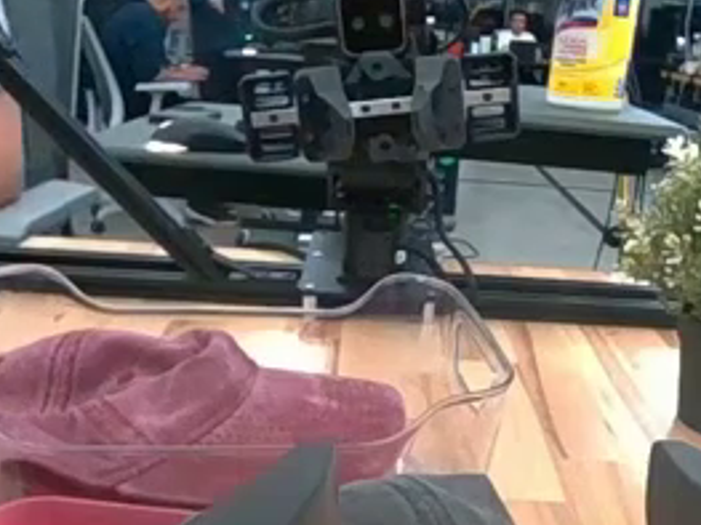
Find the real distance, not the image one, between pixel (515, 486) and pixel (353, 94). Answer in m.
0.281m.
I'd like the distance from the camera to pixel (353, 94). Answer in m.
0.596m.
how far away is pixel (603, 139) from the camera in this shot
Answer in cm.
104.5cm.
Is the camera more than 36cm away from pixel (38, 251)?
Yes.
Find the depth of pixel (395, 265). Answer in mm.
770mm.
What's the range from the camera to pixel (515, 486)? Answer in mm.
482mm.
